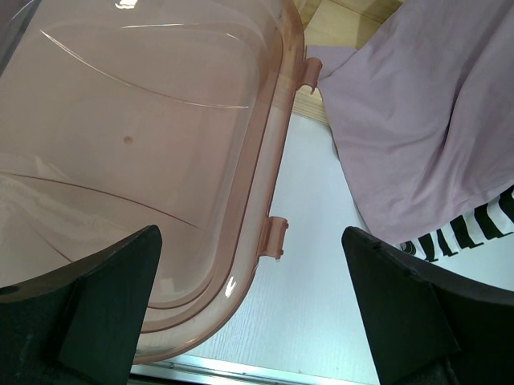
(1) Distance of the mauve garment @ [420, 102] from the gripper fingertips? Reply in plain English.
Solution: From the end effector fingertips to the mauve garment @ [420, 102] it is 0.385 metres.
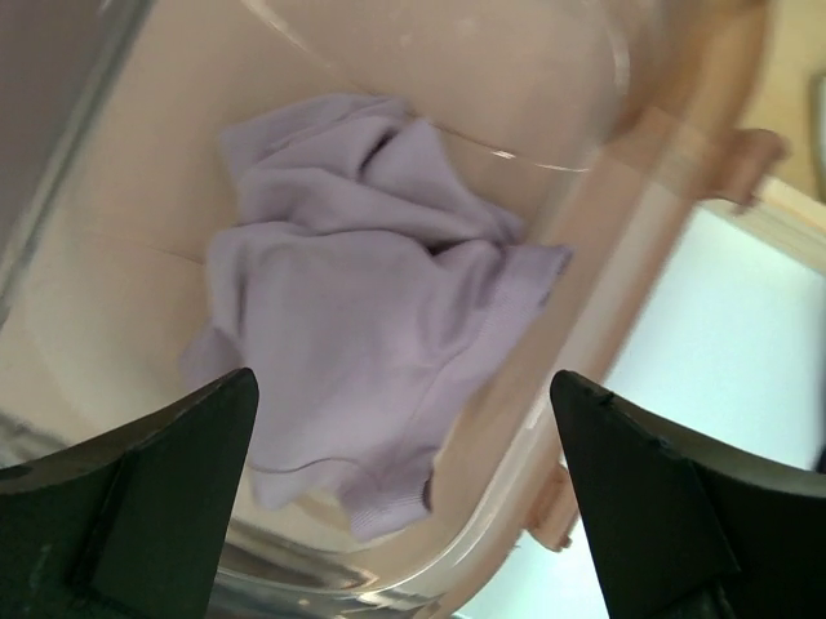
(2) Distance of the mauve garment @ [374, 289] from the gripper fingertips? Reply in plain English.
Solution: From the end effector fingertips to the mauve garment @ [374, 289] it is 0.110 metres.
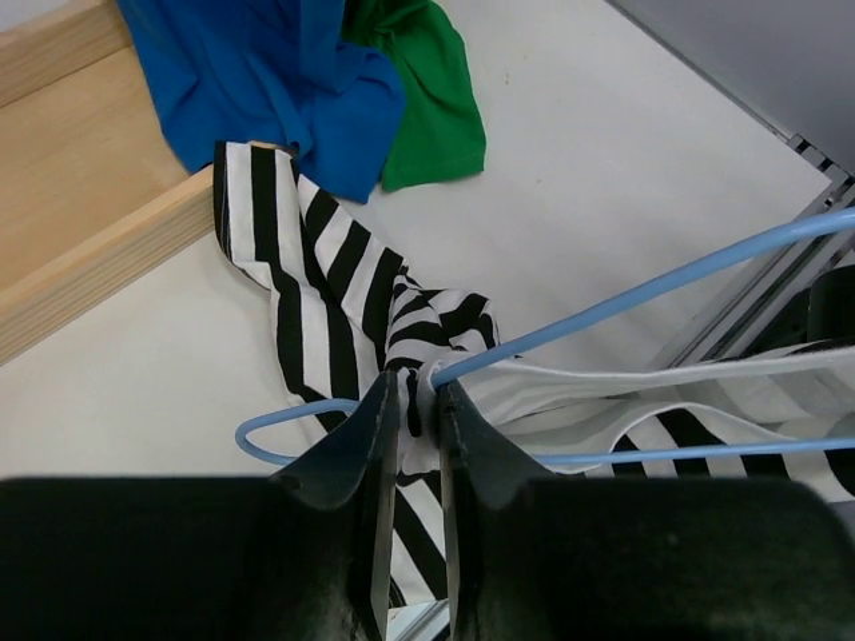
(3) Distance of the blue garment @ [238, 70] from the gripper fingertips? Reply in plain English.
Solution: From the end effector fingertips to the blue garment @ [238, 70] it is 0.426 metres.
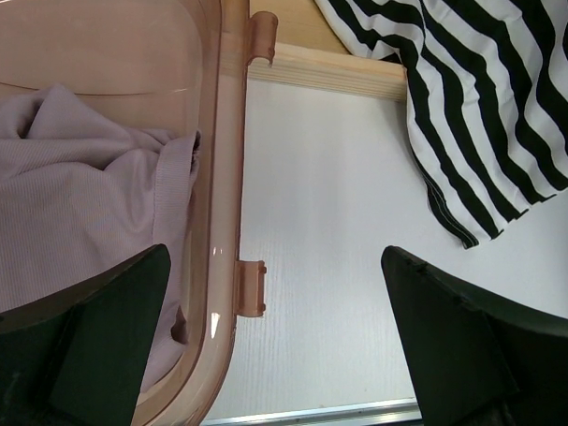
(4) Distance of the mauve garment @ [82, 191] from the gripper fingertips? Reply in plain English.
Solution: From the end effector fingertips to the mauve garment @ [82, 191] it is 0.168 metres.
